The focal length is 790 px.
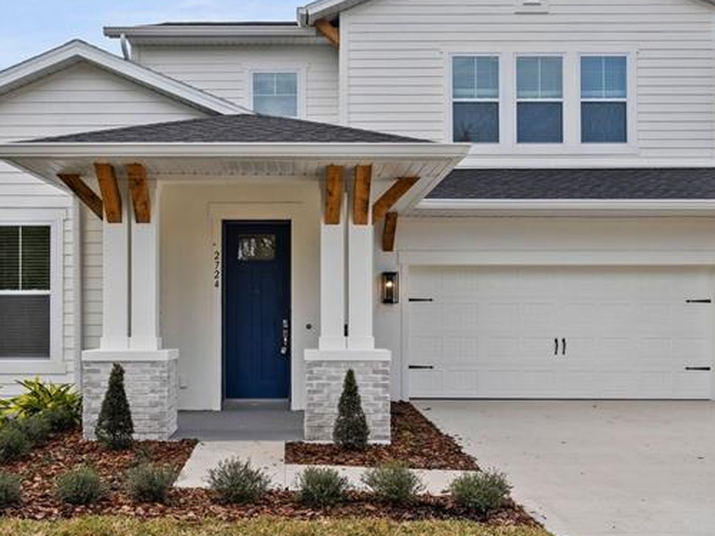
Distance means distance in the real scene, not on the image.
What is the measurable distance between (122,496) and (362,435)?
2629 mm

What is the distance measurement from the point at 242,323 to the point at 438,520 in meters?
5.41

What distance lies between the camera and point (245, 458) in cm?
724

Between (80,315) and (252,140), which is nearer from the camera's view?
(252,140)

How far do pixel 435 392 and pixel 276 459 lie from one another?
203 inches

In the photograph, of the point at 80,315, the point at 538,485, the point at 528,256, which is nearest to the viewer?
the point at 538,485

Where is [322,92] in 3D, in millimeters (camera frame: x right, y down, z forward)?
(-600, -2857, 13028)

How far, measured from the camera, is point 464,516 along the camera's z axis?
5570 millimetres

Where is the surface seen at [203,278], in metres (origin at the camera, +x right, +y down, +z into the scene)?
(-2.01, 0.13, 10.10)

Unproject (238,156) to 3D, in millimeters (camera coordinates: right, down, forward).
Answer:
(-1179, -1084, 7695)

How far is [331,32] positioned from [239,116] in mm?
3914

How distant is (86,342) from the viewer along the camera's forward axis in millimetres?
9677

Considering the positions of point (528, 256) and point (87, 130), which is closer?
point (87, 130)

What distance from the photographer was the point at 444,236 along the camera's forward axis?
39.2 feet

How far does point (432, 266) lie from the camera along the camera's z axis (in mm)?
11991

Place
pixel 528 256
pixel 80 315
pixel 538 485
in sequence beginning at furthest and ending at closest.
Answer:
pixel 528 256 → pixel 80 315 → pixel 538 485

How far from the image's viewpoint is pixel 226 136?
7993 millimetres

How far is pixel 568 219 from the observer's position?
1196 centimetres

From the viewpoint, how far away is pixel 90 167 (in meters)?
8.09

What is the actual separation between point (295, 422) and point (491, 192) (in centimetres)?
465

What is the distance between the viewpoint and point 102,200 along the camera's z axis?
8.50 m

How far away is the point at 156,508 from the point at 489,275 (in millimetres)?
7613
